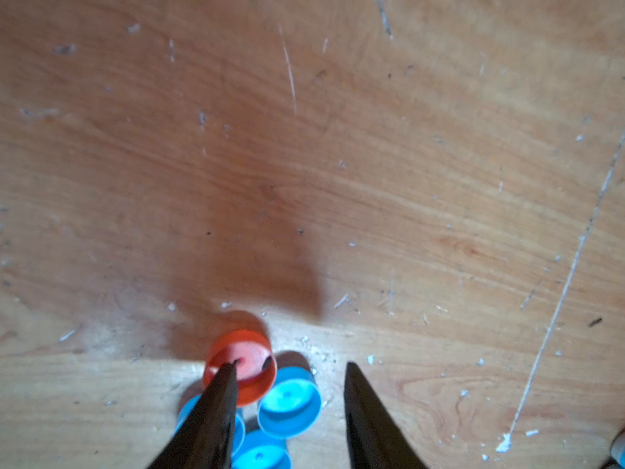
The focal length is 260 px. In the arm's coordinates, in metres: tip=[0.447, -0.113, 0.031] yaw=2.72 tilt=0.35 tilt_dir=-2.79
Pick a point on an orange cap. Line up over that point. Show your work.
Orange cap: pixel (242, 347)
Where the gripper would land: (280, 353)
Gap right in the image: about -0.015 m
Gap up in the image: about 0.009 m
Image right, in the arm's axes = (cos(yaw), sin(yaw)) = (cos(2.72), sin(2.72)) = (-0.912, 0.409)
Image up, in the arm's axes = (-sin(yaw), cos(yaw)) = (-0.409, -0.912)
Move = gap right * image right + gap up * image up = -0.015 * (-0.912, 0.409) + 0.009 * (-0.409, -0.912) = (0.010, -0.014) m
Goal = tip + move = (0.447, -0.113) + (0.010, -0.014) = (0.457, -0.127) m
Length of the move = sqrt(0.010^2 + (-0.014)^2) = 0.017 m
Lined up before the move (within 0.02 m)? 0.017 < 0.02, so yes
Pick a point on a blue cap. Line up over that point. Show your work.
Blue cap: pixel (292, 403)
Where the gripper would land: (280, 353)
Gap right in the image: about 0.004 m
Gap up in the image: about -0.021 m
Image right, in the arm's axes = (cos(yaw), sin(yaw)) = (cos(2.72), sin(2.72)) = (-0.912, 0.409)
Image up, in the arm's axes = (-sin(yaw), cos(yaw)) = (-0.409, -0.912)
Move = gap right * image right + gap up * image up = 0.004 * (-0.912, 0.409) + (-0.021) * (-0.409, -0.912) = (0.005, 0.021) m
Goal = tip + move = (0.447, -0.113) + (0.005, 0.021) = (0.452, -0.092) m
Length of the move = sqrt(0.005^2 + 0.021^2) = 0.022 m
Lined up before the move (within 0.02 m)? 0.022 >= 0.02, so no
